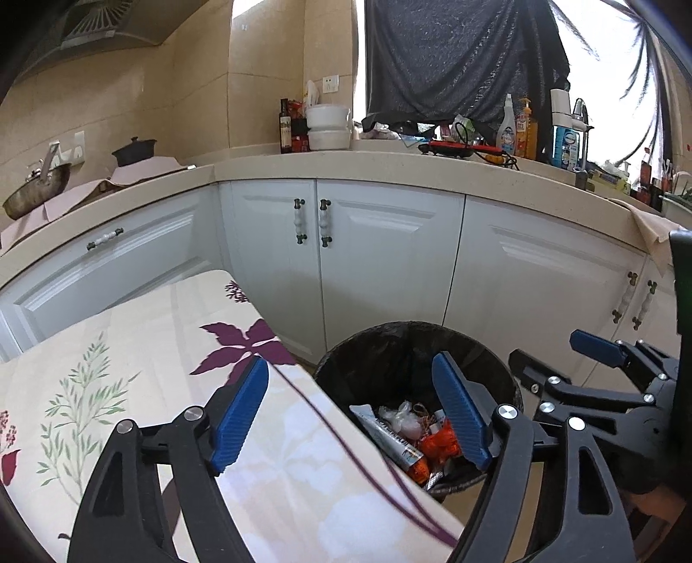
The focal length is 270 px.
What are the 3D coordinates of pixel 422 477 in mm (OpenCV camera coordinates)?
(101, 257, 291)

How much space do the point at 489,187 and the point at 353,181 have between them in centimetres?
28.3

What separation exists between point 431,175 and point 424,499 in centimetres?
47.2

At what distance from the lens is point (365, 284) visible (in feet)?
2.15

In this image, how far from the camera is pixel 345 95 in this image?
0.93 metres

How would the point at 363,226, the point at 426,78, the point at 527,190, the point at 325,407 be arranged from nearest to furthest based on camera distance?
1. the point at 325,407
2. the point at 527,190
3. the point at 363,226
4. the point at 426,78

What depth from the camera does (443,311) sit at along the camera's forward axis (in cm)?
58.3

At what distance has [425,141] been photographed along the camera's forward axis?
0.87 meters

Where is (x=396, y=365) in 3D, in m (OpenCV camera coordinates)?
(0.077, 0.123, 0.422)

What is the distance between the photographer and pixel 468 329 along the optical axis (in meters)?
0.57

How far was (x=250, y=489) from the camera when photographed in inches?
5.42

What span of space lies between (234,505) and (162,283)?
2.447ft

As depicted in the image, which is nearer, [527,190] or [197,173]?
[527,190]

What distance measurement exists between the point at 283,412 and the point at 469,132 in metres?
1.01

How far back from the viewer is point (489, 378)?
0.33m

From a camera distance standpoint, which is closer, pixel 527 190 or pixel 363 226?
pixel 527 190

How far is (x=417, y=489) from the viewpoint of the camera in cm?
14.1
